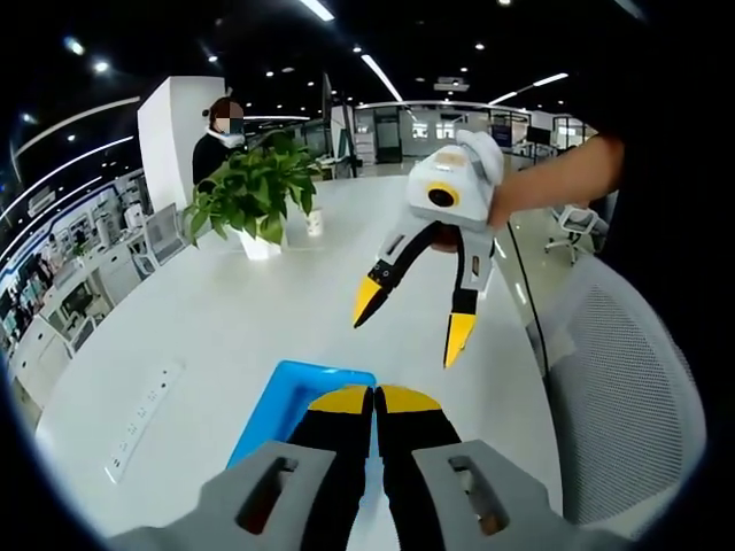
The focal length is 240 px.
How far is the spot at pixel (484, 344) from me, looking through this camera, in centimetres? approximately 32.7cm
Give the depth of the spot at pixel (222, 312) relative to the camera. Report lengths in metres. approximately 0.447m
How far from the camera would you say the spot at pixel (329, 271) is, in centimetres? approximately 55.2cm
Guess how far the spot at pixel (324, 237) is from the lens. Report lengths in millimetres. approximately 739mm
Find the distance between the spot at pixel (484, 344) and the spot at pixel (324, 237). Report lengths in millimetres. approximately 566mm
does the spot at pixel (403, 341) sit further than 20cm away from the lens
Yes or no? yes
